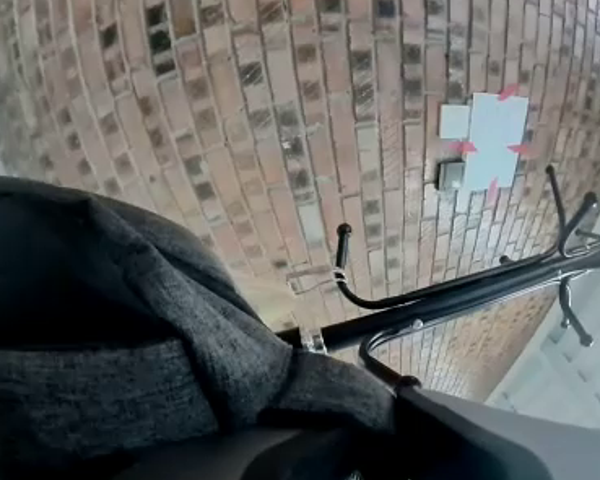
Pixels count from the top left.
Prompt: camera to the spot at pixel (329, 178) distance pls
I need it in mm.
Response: 604 mm

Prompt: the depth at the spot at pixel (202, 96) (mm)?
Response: 504 mm

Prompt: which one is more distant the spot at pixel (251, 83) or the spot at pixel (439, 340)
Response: The spot at pixel (439, 340)

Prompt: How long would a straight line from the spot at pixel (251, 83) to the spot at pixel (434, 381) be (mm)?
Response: 1811 mm

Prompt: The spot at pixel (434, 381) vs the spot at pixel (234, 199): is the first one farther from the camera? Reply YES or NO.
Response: YES

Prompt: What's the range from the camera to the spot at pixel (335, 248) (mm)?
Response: 709 mm

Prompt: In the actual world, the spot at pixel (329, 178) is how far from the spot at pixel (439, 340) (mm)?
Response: 1006 mm

